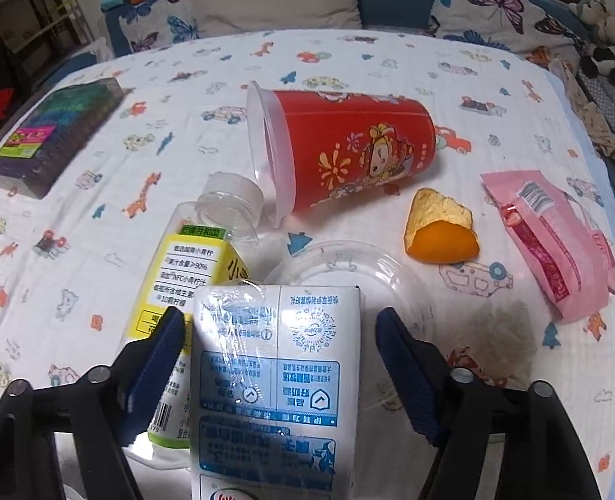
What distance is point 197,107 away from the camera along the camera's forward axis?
0.309 meters

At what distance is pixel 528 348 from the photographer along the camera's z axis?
5.85 inches

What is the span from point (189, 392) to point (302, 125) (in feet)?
0.450

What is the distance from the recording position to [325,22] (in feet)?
2.723

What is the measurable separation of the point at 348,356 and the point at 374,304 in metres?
0.083

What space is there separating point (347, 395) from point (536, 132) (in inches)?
12.66

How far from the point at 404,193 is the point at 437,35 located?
95.9 cm

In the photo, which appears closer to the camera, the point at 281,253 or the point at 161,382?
the point at 161,382

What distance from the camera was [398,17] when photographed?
846 millimetres

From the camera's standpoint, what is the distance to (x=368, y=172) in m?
0.179

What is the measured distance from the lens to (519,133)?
0.800 ft

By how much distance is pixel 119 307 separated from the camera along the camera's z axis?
18.9 centimetres

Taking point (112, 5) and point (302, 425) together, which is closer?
point (302, 425)

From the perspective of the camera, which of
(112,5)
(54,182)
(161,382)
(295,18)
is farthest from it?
(112,5)

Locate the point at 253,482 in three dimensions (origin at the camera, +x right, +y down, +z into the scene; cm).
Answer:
(-1.8, 8.9, 9.2)

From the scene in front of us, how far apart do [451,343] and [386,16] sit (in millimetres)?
1141

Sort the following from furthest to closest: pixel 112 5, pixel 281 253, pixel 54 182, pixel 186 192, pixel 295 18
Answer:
1. pixel 112 5
2. pixel 295 18
3. pixel 54 182
4. pixel 186 192
5. pixel 281 253

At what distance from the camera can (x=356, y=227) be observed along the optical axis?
0.205m

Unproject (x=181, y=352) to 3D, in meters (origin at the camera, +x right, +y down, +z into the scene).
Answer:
(-0.051, 0.043, 0.115)

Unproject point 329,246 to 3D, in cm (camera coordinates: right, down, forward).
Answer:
(1.4, -0.2, 19.9)

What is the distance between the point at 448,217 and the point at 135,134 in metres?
0.333

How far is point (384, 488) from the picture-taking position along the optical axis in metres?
0.122
